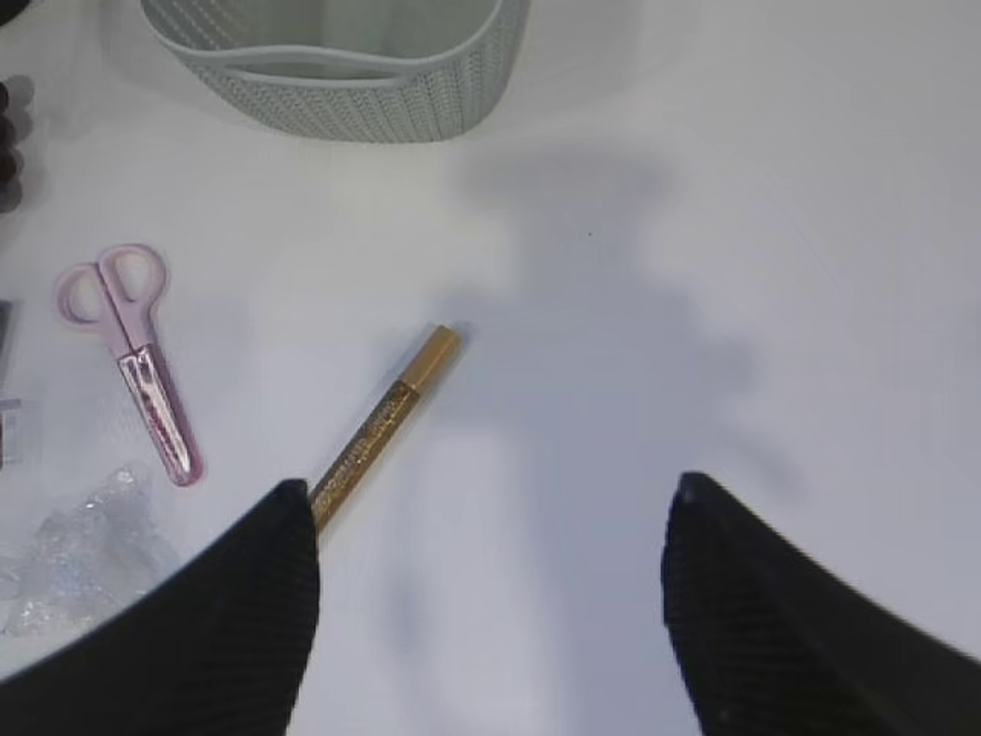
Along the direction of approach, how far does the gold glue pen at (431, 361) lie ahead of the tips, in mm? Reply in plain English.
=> Around 207 millimetres to go.
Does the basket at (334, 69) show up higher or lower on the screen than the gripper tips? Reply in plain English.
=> The basket at (334, 69) is higher in the image.
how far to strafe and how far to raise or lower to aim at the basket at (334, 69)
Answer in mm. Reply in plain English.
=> Needs 55 millimetres left and 47 millimetres up to point at the basket at (334, 69).
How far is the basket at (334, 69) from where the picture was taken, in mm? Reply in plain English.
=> 296 millimetres from the camera.
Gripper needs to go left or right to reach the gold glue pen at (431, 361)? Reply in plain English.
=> Left, I think.
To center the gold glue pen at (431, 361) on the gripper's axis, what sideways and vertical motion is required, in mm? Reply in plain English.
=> In gripper coordinates, pointing the fingers straight at the gold glue pen at (431, 361) calls for a shift of 22 millimetres left and 77 millimetres down.
